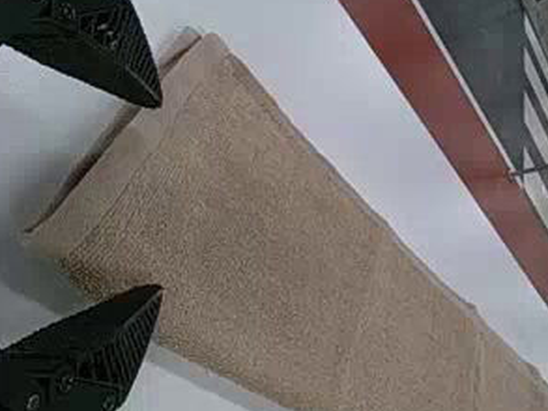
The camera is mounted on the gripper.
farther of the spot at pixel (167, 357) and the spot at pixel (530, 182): spot at pixel (530, 182)
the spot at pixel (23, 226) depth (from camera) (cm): 17.7
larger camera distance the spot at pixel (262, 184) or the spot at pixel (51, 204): spot at pixel (262, 184)
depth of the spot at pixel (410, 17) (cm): 247.3
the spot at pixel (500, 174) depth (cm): 302.7
